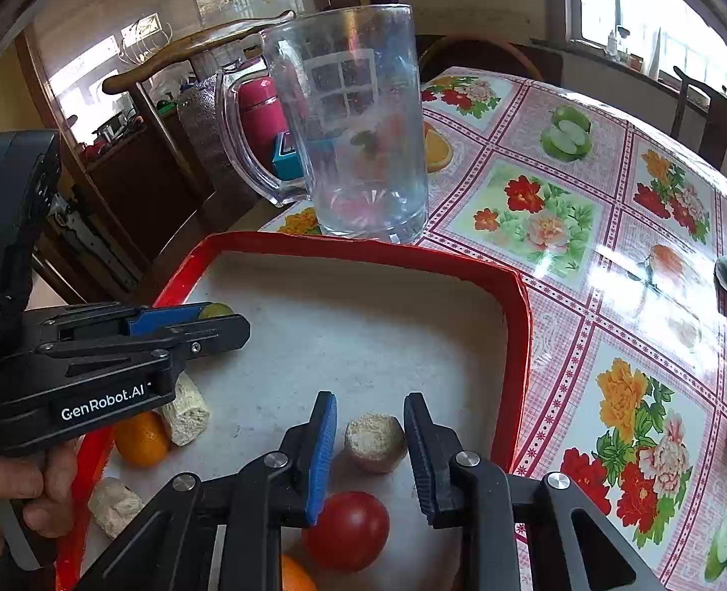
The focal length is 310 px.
[INFO] the tray at pixel <358, 244> distance to camera: 17 cm
[INFO] camera-to-red tomato at pixel <347, 531> distance: 8 cm
[INFO] depth of the spot at <417, 323>: 16 cm
[INFO] the spot at <375, 399> depth: 14 cm
[INFO] less depth (the spot at <594, 304> vs the spot at <520, 248>): the spot at <594, 304>
